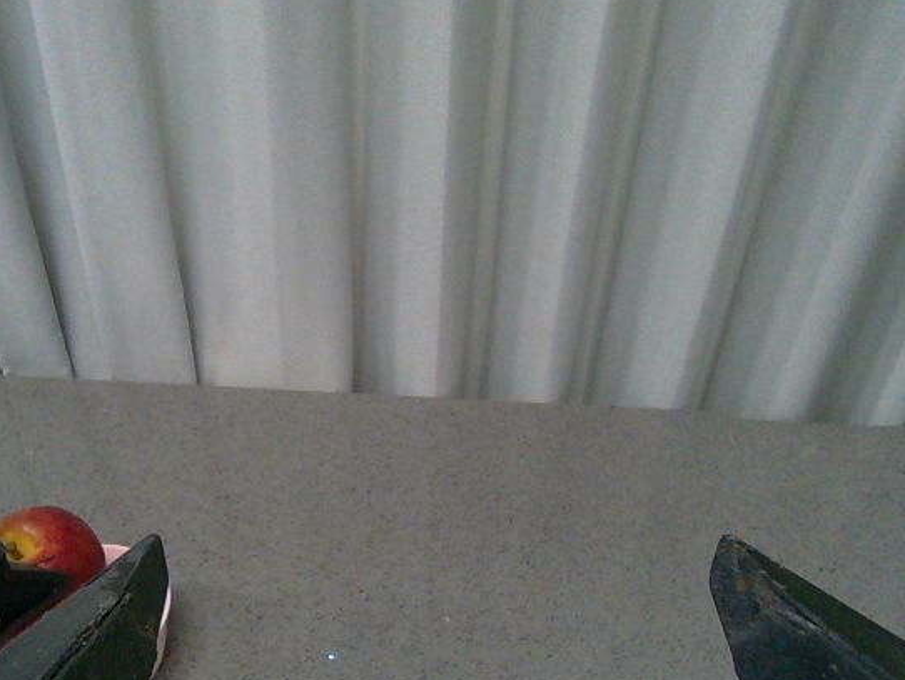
Operator: The apple at x=49, y=537: still ahead of the fingertips after they advance 49 cm in the direction they face? (yes/no)
Robot: No
Operator: can u tell if the apple at x=49, y=537 is left or right of gripper
Robot: Left
